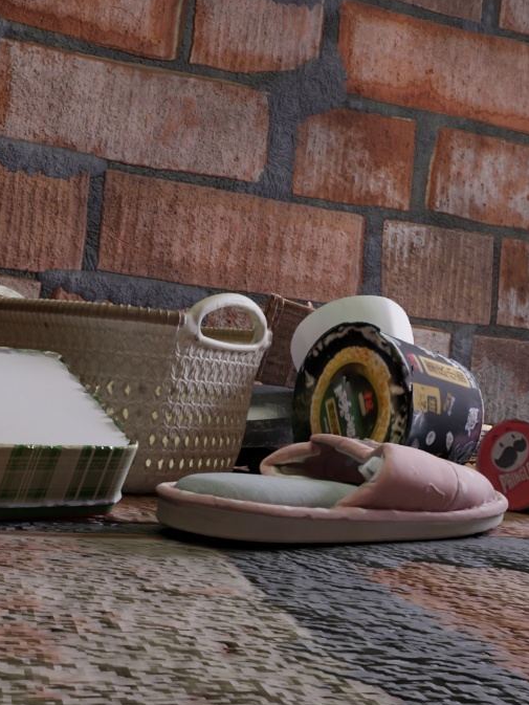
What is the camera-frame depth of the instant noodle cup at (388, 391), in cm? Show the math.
Edges: (295, 377), (483, 402)
Physical size across the view: about 15.5 cm
Apparent size = sqrt((483 - 295)^2 + (402 - 377)^2) = 190 px
Focal length: about 960 px
Distance = focal length * physical size / apparent size = 960 * 15.5 / 190 = 78.3 cm
